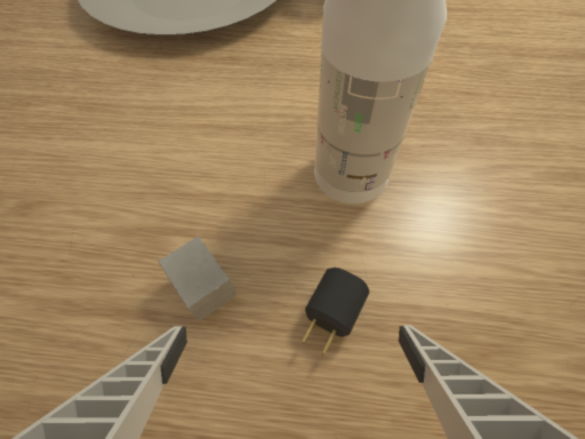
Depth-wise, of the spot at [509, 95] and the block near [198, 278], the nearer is the block near [198, 278].
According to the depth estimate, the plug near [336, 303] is 0.20 meters from the camera.
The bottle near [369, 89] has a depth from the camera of 0.18 meters.
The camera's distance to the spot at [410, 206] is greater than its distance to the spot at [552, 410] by 0.07 meters.
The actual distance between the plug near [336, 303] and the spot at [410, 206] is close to 0.10 meters.
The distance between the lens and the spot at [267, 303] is 0.23 meters.
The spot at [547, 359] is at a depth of 0.21 meters.
